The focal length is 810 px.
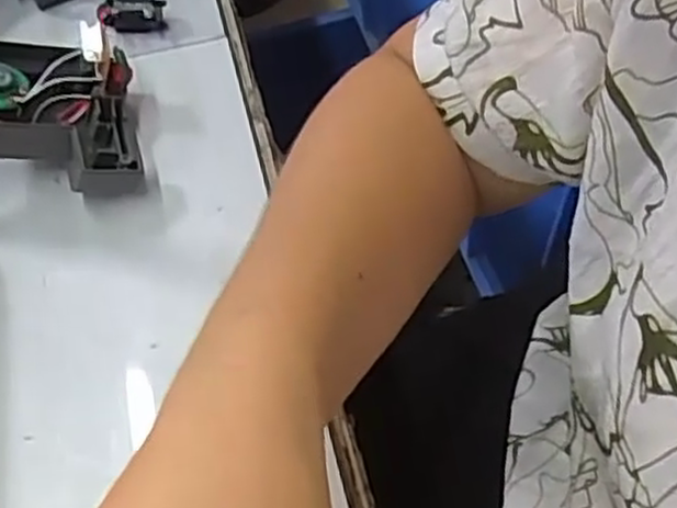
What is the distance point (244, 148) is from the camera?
395 mm

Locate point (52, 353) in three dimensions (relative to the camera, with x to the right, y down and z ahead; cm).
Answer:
(-11.4, 4.0, 33.1)

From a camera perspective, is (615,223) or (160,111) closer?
(615,223)

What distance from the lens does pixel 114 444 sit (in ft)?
1.03

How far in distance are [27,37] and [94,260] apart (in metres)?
0.16

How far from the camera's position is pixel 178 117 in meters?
0.40

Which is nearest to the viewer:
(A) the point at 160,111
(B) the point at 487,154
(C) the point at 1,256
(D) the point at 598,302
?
(D) the point at 598,302

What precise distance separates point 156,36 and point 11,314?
0.17 metres

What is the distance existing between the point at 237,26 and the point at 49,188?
0.14 meters

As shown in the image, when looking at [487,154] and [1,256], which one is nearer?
[487,154]

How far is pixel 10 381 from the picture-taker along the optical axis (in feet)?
1.06

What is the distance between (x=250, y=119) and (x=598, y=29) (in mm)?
207

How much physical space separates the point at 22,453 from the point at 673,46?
0.27 m

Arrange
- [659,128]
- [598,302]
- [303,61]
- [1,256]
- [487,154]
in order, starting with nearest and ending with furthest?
[659,128]
[598,302]
[487,154]
[1,256]
[303,61]

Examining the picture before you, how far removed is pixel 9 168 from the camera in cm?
37.5

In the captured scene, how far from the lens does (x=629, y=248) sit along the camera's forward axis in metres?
0.26

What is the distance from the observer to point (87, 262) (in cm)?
35.8

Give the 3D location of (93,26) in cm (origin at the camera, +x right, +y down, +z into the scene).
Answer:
(-13.4, -12.5, 44.7)

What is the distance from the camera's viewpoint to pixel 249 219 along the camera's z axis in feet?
1.22

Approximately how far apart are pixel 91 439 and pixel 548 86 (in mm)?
212

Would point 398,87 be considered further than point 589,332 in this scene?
Yes

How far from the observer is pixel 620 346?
9.67 inches

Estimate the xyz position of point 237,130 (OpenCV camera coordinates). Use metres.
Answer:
(-0.050, -0.061, 0.401)
